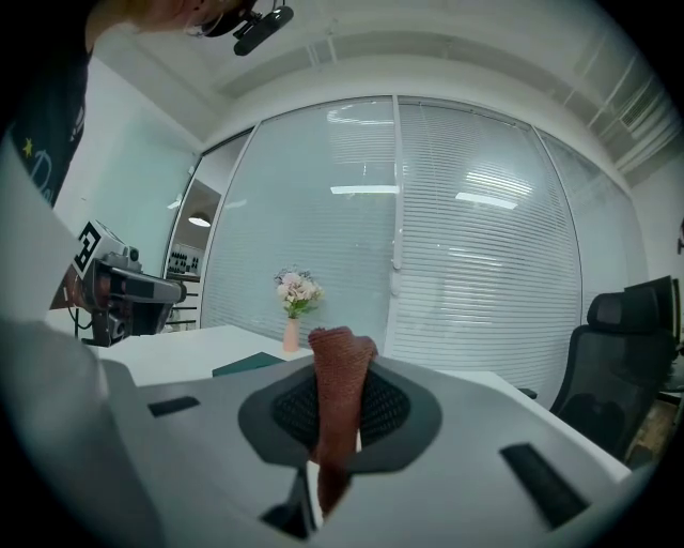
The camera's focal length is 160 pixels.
Q: Is the cloth at (340, 407) more distant from the camera than 4 cm?
A: Yes
Q: Checking: how far is the point at (451, 371) from the spot at (247, 366)? In centimetres, please.
A: 66.5
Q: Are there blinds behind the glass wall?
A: Yes, there are blinds behind the glass.
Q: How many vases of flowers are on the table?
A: There is one vase of flowers.
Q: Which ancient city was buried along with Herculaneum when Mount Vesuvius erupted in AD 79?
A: Pompeii was buried along with Herculaneum.
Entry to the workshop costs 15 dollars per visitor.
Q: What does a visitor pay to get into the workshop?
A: 15 dollars
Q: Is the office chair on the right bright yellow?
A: No, it isn't.
